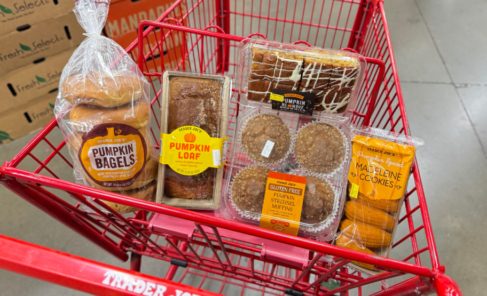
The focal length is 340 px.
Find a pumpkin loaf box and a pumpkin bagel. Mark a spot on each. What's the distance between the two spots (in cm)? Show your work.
Pumpkin loaf box: pixel (193, 139), depth: about 49.6 cm
Pumpkin bagel: pixel (102, 90), depth: about 46.6 cm
Gap across the image: about 13.6 cm
Depth gap = 49.6 - 46.6 = 3.0 cm
Total distance = sqrt(gap across the image^2 + depth gap^2) = sqrt(13.6^2 + 3.0^2) = 13.9 cm
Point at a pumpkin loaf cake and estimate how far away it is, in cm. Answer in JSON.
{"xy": [199, 115], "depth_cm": 50.5}
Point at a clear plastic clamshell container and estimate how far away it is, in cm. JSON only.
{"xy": [289, 157], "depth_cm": 53.8}
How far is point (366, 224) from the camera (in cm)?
46.4
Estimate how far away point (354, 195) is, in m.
0.47
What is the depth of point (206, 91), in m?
0.52
